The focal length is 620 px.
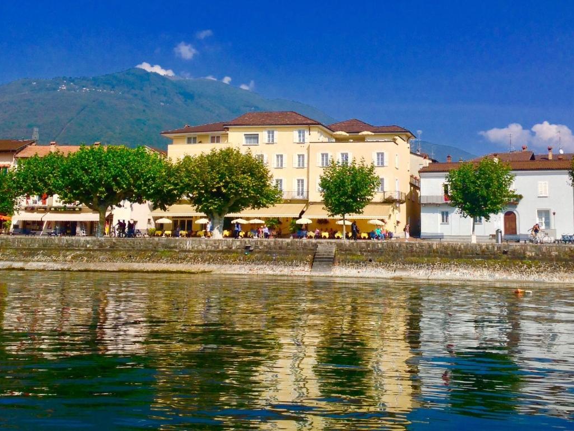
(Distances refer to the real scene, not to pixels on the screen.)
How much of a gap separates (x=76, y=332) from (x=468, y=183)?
5055cm

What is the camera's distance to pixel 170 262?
45871mm

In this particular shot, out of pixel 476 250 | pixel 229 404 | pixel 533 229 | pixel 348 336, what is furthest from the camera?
pixel 533 229

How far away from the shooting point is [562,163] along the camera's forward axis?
67639 millimetres

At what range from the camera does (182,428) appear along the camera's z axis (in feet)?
24.2

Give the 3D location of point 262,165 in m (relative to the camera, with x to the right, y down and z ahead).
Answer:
(-2.36, -4.75, 59.22)

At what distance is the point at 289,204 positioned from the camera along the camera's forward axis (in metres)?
68.4

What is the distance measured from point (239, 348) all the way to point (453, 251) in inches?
1251

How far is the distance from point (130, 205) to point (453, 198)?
122 feet

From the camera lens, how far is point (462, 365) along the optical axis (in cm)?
1173

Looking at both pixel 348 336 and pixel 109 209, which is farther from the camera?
pixel 109 209

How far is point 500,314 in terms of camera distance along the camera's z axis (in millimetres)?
20894

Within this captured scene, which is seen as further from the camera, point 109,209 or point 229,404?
point 109,209

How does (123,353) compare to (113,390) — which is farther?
(123,353)

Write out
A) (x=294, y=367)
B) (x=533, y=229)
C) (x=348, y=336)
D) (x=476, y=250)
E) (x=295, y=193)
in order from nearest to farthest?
1. (x=294, y=367)
2. (x=348, y=336)
3. (x=476, y=250)
4. (x=533, y=229)
5. (x=295, y=193)

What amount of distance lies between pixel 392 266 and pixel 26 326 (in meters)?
30.2

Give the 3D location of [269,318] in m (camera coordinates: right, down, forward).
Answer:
(-0.54, 3.08, 18.52)

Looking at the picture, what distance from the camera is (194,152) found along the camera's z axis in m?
71.1

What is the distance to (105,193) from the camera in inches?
2228

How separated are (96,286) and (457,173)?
1631 inches

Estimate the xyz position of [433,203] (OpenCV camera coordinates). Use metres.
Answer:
(16.72, -1.38, 70.76)

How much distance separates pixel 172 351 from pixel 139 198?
49.3 m

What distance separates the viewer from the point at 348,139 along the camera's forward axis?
78503 mm
